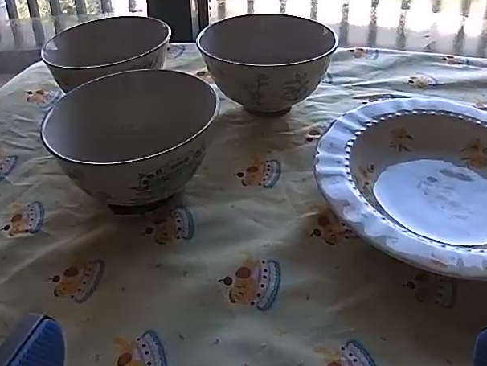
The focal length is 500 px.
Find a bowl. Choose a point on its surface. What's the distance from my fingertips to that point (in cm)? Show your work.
Where the fingertips would meet: at (264, 305), depth ≈ 13.1 cm
Bowl: at (249, 69), depth ≈ 39.0 cm
Forward = object depth - fingertip depth = 39.0 - 13.1 = 25.9 cm
Right of the fingertips ≈ -1.3 cm
Down from the fingertips ≈ -12.0 cm
Total distance = √(forward² + right² + down²) = √(25.9² + (-1.3)² + (-12.0)²) = 28.6 cm
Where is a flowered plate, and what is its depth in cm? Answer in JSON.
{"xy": [445, 185], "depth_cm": 37.3}
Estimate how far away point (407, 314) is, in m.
0.28
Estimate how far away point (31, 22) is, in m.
2.24
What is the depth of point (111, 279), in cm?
30.4
